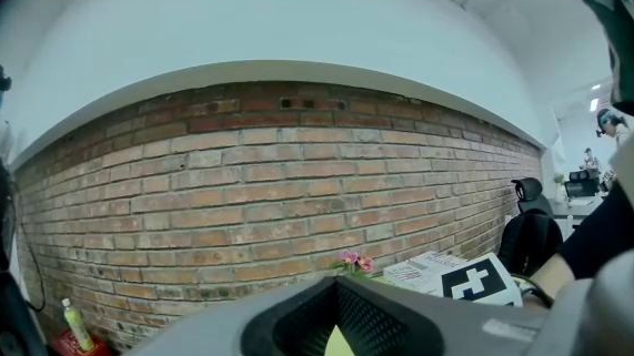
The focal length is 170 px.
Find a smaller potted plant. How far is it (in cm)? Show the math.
Pixel: (352, 263)
Edge pixels: (339, 259), (370, 272)
Span in the image = sqrt((370 - 339)^2 + (272 - 259)^2) = 34 px
Actual span ≈ 8.7 cm
Distance = focal length * actual span / span in the image = 170 * 8.7 / 34 = 43.5 cm
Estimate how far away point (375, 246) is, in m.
0.56
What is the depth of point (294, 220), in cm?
49.5
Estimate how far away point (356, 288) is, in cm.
8.7
